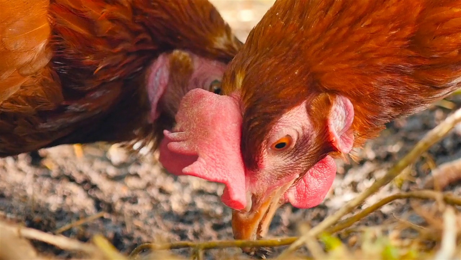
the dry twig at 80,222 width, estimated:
0.1 inches
